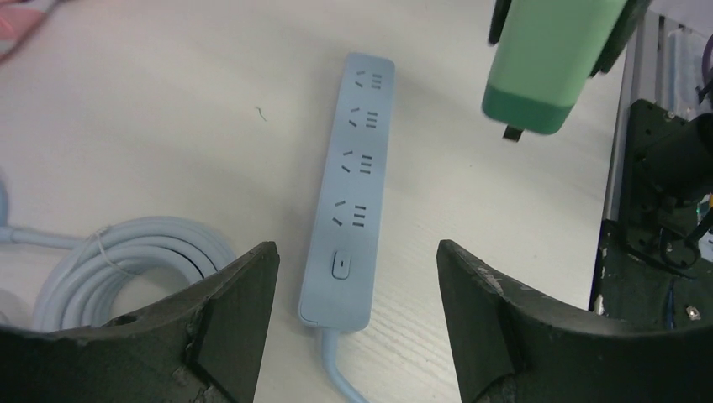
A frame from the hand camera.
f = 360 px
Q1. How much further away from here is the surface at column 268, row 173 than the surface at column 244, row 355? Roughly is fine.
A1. Estimated 7 inches.

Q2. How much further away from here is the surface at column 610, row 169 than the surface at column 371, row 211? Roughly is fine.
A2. Estimated 4 inches.

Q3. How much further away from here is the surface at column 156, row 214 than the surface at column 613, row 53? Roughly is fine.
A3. Estimated 6 inches.

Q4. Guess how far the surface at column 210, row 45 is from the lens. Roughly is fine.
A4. The surface at column 210, row 45 sits about 13 inches away.

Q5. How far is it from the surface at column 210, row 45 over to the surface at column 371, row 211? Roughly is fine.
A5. Approximately 9 inches.

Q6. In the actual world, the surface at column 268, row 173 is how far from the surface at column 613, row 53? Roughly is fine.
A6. Around 9 inches, point to point.

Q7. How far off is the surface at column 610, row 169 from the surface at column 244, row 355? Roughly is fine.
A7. Roughly 15 inches.

